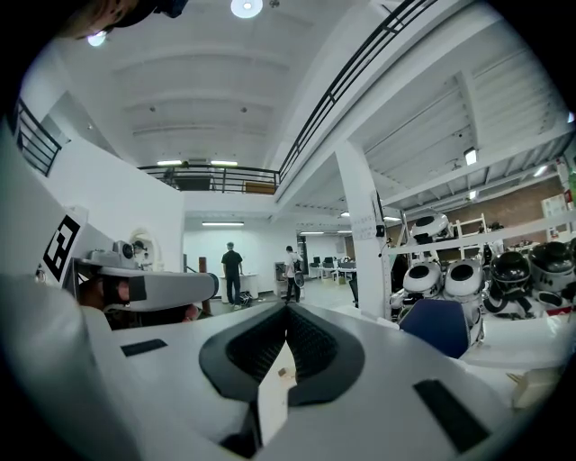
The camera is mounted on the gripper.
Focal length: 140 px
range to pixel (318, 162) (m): 1.73
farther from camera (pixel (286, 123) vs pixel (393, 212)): pixel (393, 212)
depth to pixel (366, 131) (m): 1.09
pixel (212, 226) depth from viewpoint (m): 3.87
